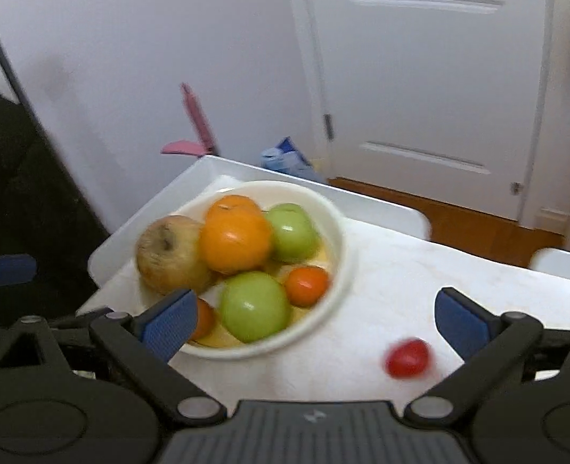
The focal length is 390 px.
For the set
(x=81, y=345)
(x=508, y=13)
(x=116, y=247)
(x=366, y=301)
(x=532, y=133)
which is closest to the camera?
(x=81, y=345)

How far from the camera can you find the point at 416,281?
32.7 centimetres

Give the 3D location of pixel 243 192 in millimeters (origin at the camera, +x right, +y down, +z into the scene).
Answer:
(-44, -41, 419)

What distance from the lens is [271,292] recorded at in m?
0.29

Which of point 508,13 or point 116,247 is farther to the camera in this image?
point 508,13

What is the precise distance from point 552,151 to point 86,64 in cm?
129.5

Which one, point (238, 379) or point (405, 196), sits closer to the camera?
point (238, 379)

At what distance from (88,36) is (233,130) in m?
0.55

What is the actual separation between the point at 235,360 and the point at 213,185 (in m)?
0.23

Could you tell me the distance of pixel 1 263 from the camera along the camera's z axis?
0.20m

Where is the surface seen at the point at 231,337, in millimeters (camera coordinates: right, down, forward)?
(-45, 87, 319)

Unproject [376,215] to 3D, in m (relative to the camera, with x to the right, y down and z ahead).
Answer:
(0.086, -0.015, 0.368)

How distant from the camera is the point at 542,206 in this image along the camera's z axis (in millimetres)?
1158

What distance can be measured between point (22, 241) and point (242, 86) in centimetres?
80.4

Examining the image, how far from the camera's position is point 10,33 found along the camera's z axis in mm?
552

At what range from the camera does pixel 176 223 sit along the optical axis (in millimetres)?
338

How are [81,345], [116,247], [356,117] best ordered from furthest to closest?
[356,117], [116,247], [81,345]

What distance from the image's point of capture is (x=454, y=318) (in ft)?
0.38

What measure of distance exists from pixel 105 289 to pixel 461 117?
3.743 ft

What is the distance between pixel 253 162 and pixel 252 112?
0.548 feet

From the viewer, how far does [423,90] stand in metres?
1.15

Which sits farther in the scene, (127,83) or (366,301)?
(127,83)

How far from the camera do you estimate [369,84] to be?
125.3cm
